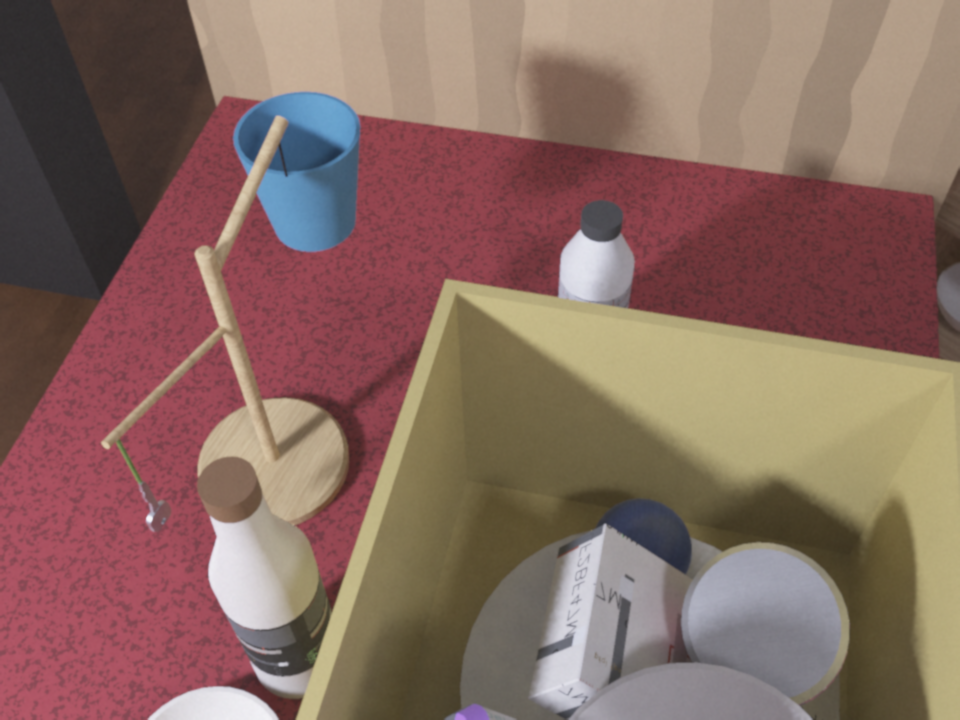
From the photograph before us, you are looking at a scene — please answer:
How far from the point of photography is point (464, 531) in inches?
30.09

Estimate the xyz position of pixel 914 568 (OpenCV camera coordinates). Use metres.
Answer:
(0.243, 0.117, 0.583)

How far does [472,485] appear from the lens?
788 mm

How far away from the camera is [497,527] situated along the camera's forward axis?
0.766 meters

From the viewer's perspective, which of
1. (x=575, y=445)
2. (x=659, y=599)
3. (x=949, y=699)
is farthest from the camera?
(x=575, y=445)

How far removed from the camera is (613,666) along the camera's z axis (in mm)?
538

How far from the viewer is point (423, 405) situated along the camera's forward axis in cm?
58.1

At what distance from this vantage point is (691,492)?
731 mm

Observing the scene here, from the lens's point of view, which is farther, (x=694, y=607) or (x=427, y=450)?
(x=427, y=450)

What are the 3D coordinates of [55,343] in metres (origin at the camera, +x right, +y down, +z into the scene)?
(-0.852, -0.033, 2.090)

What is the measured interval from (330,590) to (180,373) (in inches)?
8.09

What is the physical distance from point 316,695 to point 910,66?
71.4 centimetres

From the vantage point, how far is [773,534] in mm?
750

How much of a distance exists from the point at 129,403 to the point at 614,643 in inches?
18.80

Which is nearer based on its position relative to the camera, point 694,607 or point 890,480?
point 694,607

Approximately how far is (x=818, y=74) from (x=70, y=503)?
0.709 meters

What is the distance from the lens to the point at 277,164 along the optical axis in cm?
75.0
